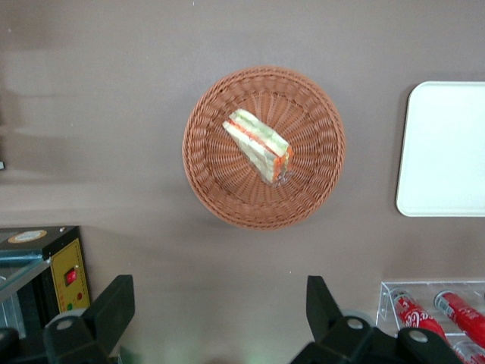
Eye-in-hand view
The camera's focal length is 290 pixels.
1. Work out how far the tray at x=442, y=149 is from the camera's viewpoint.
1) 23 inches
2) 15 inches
1
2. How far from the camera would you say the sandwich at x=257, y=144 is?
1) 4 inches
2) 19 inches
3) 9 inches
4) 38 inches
2
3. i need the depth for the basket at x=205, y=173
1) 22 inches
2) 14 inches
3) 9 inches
1
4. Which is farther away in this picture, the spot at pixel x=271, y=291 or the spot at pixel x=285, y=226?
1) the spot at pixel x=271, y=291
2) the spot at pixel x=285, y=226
1
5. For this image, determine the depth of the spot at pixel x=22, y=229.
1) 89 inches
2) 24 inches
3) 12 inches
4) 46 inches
2
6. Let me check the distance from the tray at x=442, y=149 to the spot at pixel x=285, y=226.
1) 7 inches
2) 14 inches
2
